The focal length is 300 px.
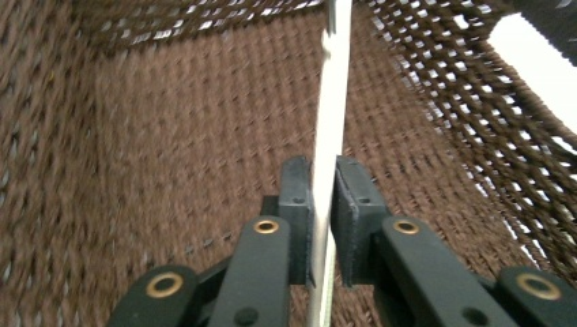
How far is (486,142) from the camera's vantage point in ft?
0.665

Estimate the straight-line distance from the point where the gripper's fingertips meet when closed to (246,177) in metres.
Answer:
0.102

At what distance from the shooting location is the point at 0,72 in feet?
0.405

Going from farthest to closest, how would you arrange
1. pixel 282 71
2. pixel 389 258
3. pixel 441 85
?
pixel 282 71 > pixel 441 85 > pixel 389 258

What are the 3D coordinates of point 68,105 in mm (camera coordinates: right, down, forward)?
(-132, -35, 176)

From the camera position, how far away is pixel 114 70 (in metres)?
0.241

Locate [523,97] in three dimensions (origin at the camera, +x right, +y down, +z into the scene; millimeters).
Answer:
(139, -39, 173)

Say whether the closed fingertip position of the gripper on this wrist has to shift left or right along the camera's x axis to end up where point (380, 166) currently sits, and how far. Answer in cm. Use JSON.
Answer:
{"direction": "right", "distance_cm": 5.7}

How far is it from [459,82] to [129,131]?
24.3 cm

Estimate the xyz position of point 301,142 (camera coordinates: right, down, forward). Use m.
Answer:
(0.009, -0.016, 0.223)

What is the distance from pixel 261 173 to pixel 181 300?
158mm

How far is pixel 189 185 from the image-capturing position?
20.3cm

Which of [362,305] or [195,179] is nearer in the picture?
[362,305]

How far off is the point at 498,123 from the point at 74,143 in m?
0.263

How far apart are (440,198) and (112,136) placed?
24.0cm

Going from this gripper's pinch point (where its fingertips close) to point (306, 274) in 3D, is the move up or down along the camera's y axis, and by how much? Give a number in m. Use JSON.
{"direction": "down", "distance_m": 0.024}

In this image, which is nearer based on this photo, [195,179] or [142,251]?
[142,251]

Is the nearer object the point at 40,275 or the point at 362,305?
the point at 40,275

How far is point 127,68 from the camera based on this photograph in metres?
0.242

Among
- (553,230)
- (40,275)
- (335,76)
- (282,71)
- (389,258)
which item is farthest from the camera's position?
(282,71)

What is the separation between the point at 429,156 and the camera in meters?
0.222

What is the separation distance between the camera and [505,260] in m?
0.190

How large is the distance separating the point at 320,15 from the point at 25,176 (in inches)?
10.15

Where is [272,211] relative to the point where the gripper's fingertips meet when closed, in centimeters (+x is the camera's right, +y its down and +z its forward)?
(-1.4, 0.6, -3.0)

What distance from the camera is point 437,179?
0.214 metres

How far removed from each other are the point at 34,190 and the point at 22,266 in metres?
0.034

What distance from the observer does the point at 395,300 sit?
0.067 m
